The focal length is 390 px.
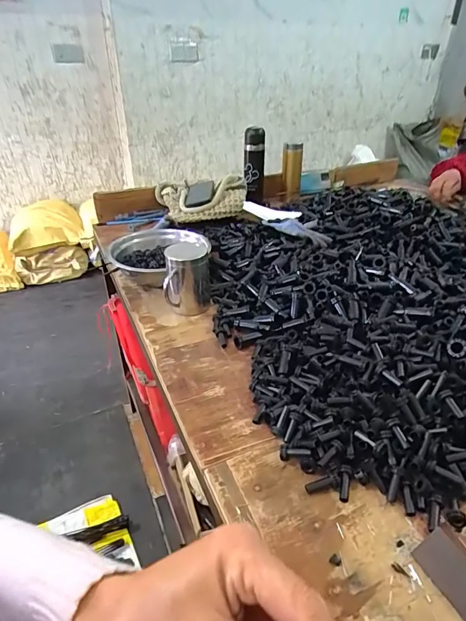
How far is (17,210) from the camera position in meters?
2.356

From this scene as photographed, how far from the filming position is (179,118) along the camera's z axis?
2.447 meters

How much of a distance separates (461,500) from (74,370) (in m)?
1.549

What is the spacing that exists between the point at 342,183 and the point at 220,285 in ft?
2.610

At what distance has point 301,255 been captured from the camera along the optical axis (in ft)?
2.825

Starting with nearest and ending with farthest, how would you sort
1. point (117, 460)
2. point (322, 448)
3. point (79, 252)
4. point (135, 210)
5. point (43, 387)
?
point (322, 448) < point (135, 210) < point (117, 460) < point (43, 387) < point (79, 252)

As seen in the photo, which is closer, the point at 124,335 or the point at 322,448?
the point at 322,448

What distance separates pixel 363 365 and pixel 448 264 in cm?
45.4

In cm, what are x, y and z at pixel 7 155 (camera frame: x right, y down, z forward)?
(-131.8, -90.9, 230.9)

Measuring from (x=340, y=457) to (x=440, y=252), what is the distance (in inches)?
23.56

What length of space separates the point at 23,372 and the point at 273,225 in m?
1.309

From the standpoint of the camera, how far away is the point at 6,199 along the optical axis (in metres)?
2.374

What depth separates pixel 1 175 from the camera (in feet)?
7.628

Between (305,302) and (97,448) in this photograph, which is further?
(97,448)

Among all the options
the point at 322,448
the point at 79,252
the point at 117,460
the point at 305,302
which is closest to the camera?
the point at 322,448

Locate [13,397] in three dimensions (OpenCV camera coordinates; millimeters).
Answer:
(-871, 346, 1564)

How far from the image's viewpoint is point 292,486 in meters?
0.453

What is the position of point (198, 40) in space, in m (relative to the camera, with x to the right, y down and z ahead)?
(-0.200, -1.557, 2.279)

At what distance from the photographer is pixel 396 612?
0.350 m

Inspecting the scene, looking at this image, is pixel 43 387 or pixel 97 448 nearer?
pixel 97 448

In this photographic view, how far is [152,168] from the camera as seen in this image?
262.3cm

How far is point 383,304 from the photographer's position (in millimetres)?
641

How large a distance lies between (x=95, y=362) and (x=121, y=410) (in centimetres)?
34.4
